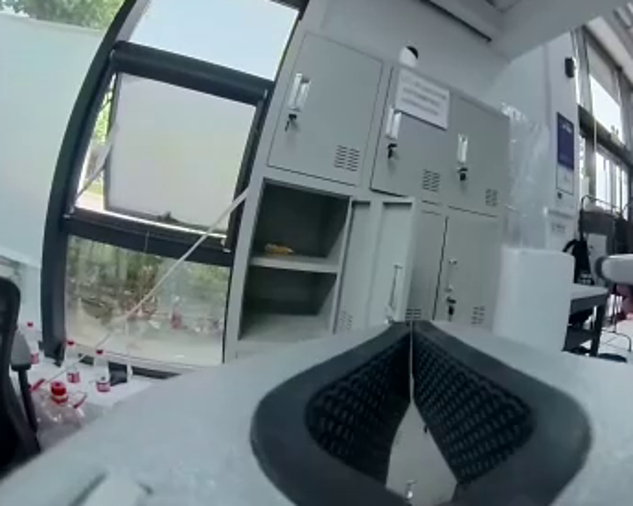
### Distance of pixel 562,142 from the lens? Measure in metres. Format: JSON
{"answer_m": 1.533}

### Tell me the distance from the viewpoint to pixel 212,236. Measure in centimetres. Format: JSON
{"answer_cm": 141.2}

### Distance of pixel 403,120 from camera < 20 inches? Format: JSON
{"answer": false}

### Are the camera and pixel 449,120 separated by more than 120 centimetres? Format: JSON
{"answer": false}

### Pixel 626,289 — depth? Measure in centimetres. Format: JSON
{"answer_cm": 16.8}

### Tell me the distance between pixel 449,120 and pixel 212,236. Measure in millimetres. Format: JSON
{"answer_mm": 1190}

